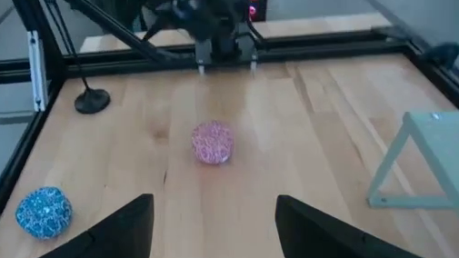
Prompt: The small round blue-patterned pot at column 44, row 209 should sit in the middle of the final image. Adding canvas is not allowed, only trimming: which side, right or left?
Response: right

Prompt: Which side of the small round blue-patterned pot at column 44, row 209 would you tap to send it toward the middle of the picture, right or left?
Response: left

